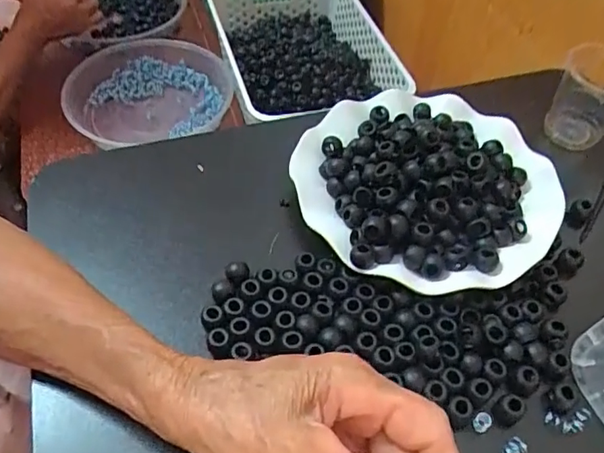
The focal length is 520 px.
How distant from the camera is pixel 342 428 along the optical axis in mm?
225

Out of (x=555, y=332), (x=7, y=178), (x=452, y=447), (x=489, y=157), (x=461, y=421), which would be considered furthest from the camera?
(x=7, y=178)

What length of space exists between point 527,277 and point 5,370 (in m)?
1.07

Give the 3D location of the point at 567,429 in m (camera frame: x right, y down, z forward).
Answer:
(0.146, 0.112, 0.289)

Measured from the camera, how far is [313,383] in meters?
0.22

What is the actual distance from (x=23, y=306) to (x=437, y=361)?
227mm

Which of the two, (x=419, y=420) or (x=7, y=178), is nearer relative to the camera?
(x=419, y=420)

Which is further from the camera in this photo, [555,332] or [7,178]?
[7,178]

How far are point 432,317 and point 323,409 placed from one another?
12.3cm

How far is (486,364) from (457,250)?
0.07 m

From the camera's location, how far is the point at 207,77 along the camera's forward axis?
825 millimetres

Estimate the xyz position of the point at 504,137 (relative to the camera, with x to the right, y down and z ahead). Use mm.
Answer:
(153, -67, 396)

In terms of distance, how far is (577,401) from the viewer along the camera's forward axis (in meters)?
0.30

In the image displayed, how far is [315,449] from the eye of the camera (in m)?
0.20

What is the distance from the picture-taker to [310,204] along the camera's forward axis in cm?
36.5

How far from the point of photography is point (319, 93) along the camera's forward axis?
633 mm

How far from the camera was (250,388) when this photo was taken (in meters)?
0.22

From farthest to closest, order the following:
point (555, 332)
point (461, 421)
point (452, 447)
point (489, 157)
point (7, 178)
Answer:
point (7, 178), point (489, 157), point (555, 332), point (461, 421), point (452, 447)

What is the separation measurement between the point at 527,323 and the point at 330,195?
149 millimetres

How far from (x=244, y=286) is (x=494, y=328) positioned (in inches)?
5.95

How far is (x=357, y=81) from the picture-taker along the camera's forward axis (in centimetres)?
66.1

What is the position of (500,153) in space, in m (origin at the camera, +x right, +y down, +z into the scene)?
(0.137, -0.051, 0.364)

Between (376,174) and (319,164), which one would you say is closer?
(376,174)
